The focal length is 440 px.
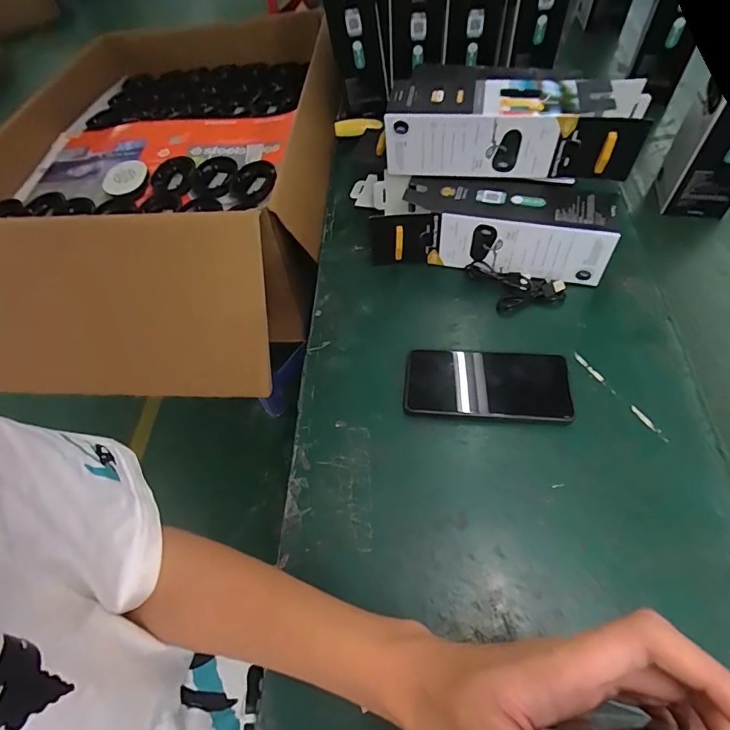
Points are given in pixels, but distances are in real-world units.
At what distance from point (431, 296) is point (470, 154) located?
0.165m

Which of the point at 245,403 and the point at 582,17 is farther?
the point at 245,403

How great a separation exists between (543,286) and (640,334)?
114 millimetres

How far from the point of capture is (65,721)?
0.781 ft

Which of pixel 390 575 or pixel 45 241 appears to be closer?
pixel 390 575

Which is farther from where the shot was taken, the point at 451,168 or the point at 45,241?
the point at 45,241

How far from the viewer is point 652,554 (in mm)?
367

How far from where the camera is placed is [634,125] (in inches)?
18.00

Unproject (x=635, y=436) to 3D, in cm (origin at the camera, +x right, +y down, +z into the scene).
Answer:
(26.1, 6.9, 42.7)

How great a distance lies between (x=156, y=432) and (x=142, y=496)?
3.184ft

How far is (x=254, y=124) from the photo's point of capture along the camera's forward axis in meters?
0.906

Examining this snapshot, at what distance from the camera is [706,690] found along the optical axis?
17.6 centimetres

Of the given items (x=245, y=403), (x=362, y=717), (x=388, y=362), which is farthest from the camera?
(x=245, y=403)

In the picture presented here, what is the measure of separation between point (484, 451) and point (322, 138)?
0.552m

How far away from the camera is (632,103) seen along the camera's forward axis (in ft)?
1.646

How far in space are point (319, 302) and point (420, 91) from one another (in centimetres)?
26.8

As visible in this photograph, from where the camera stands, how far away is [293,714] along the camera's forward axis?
1.103 feet

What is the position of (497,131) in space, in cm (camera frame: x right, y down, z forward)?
(14.4, -25.4, 48.1)

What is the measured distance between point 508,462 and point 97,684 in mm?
349

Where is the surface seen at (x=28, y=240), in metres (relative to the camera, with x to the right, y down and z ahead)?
(-0.529, -0.196, 0.697)

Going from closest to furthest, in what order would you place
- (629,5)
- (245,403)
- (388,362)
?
(388,362), (629,5), (245,403)

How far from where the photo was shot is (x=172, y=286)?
742mm

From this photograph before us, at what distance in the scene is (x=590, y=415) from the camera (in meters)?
0.435
